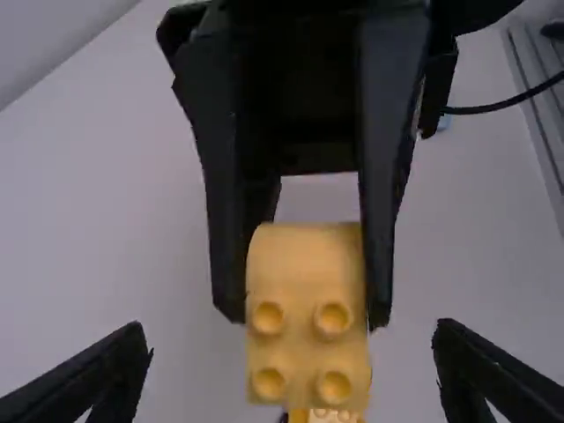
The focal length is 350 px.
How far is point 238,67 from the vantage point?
9.8 centimetres

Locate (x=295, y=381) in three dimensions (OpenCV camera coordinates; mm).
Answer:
(1, 39, 80)

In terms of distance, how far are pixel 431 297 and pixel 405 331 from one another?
0.047 meters

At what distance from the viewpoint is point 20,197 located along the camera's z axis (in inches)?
13.06

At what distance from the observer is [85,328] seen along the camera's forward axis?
26.9 cm

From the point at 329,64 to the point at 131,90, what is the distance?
420 mm

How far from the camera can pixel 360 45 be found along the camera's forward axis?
90 millimetres

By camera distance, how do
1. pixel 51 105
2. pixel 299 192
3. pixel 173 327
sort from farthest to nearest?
1. pixel 51 105
2. pixel 299 192
3. pixel 173 327

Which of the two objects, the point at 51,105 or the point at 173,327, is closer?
the point at 173,327

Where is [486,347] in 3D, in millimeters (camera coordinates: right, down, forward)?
(43, 29, 74)

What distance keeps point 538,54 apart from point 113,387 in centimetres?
82.9

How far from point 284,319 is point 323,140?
7.8 centimetres

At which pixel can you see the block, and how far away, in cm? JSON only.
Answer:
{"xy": [308, 308], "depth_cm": 8.1}

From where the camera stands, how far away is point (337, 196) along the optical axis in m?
0.385

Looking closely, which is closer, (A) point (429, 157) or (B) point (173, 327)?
(B) point (173, 327)

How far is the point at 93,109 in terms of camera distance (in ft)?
1.373

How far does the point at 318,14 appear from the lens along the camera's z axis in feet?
0.323

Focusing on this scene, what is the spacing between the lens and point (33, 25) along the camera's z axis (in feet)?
1.427
